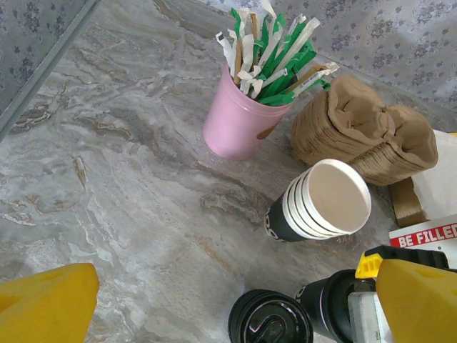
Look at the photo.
The displacement taking the pink cup at <238, 121> to the brown cup carrier at <376, 128>, expressed in the camera's left/right, up/down and forward/back, is 21 centimeters to the right, 0 centimeters down and 3 centimeters forward.
Which way the black lid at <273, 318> moves to reach the brown cup carrier, left or right in the image: right.
Vertical direction in the photo, the brown cup carrier to the black lid: down.
